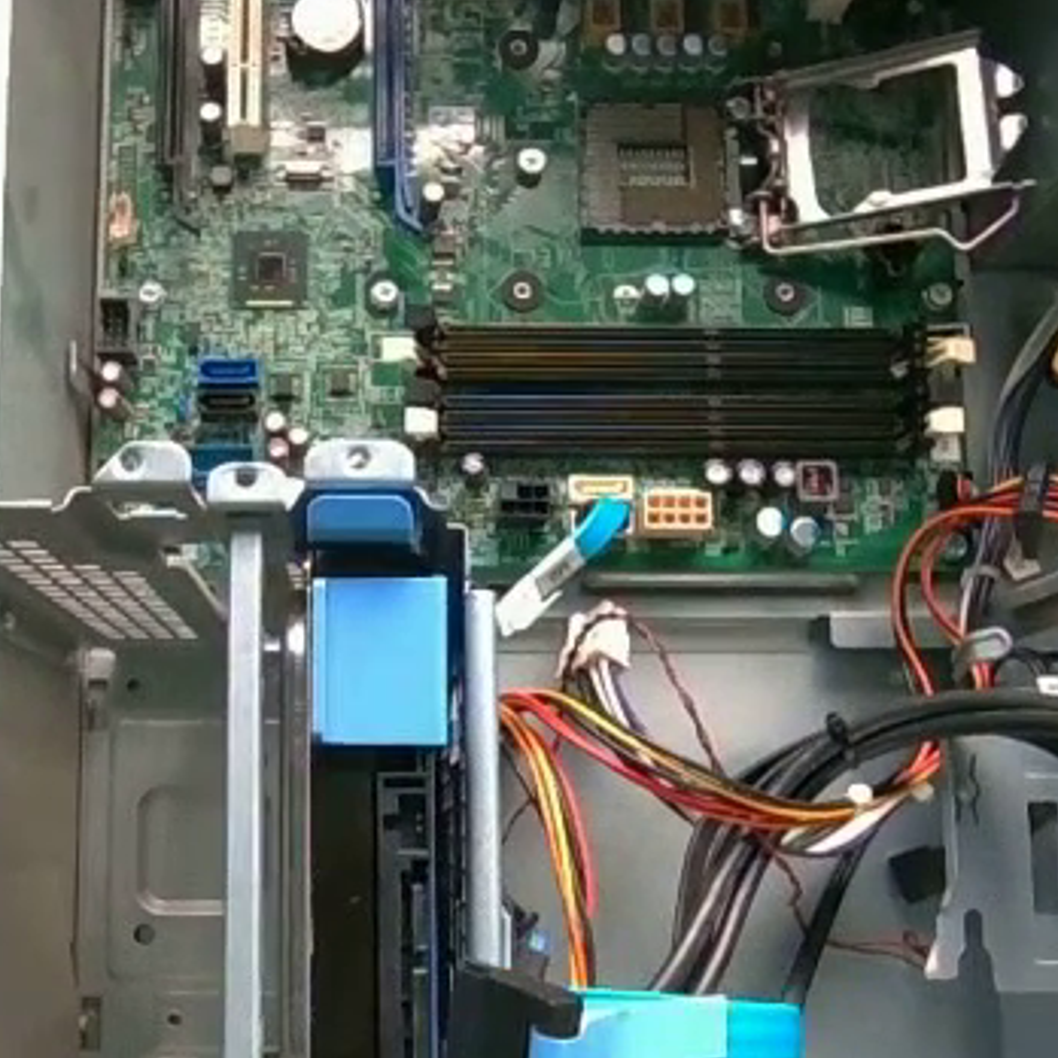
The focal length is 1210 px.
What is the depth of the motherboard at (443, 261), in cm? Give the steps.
True size ≈ 24.2 cm
Endpoints: (104, 261), (956, 261)
Size in the image = 956 − 104 = 852 px
Distance = focal length × true size / size in the image = 1210 × 24.2 / 852 = 34.4 cm
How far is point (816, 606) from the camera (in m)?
0.341
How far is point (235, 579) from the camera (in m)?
0.192
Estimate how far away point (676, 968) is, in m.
0.266
